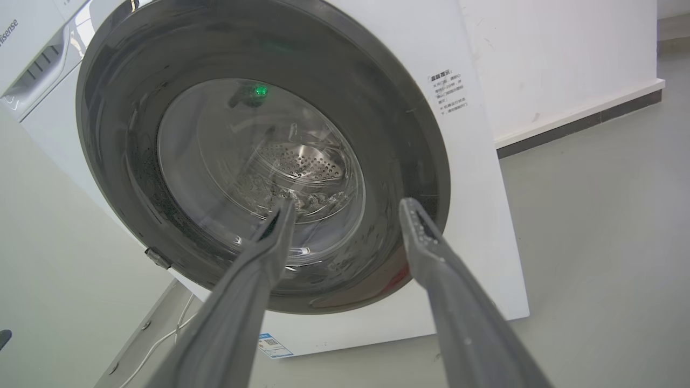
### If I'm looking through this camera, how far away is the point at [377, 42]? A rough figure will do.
9 inches.

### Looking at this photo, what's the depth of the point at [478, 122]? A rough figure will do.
12 inches.

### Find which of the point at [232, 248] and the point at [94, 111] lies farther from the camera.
The point at [232, 248].

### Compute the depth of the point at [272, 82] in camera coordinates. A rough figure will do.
11 inches.

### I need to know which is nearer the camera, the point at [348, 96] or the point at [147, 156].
The point at [348, 96].

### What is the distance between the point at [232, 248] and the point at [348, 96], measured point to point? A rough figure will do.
14 inches.

